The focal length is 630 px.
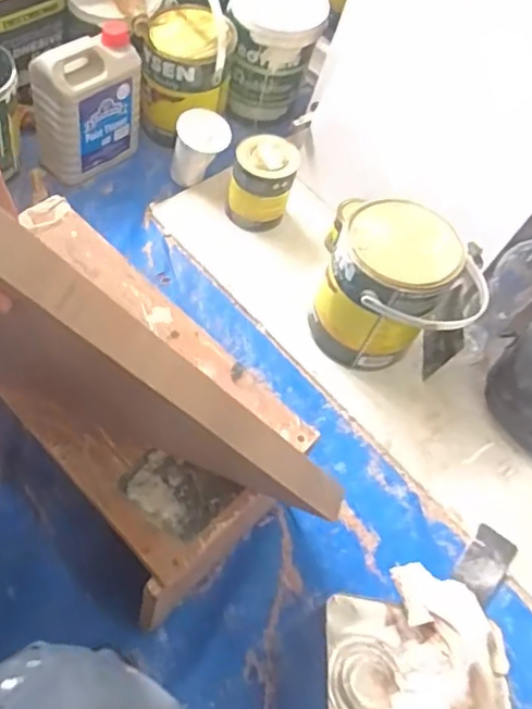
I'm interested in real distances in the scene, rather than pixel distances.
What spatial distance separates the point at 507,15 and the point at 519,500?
0.64 m

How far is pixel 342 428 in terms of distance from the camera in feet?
3.13

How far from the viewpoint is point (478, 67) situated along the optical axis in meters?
0.92

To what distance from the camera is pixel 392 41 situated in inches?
39.72

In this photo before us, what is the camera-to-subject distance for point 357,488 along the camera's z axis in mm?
915

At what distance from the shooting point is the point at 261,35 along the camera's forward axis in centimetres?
111.1

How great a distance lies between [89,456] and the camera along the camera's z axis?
63.2 cm

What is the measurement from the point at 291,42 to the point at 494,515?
830mm

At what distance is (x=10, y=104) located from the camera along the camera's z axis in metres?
0.95

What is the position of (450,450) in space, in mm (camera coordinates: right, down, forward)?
(252, 133, 975)

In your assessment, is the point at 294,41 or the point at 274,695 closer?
the point at 274,695

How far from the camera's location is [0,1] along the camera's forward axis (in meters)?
0.99

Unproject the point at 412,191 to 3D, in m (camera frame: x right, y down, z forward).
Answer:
(0.222, -0.262, 1.047)

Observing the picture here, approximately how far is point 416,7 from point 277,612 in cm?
86.3

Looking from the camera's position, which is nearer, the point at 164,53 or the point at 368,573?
the point at 368,573

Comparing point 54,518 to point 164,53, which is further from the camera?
point 164,53

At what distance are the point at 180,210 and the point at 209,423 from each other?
68.5cm

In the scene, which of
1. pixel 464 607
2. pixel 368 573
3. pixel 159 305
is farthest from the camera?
pixel 368 573

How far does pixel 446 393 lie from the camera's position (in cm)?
101.9

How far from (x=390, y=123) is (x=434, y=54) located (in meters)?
0.12

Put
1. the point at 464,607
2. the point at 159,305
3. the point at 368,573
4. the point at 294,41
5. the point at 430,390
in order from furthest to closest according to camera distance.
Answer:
the point at 294,41 → the point at 430,390 → the point at 368,573 → the point at 159,305 → the point at 464,607

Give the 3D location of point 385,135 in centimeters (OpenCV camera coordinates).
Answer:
(18.6, -36.2, 106.9)

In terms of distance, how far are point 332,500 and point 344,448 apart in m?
0.31
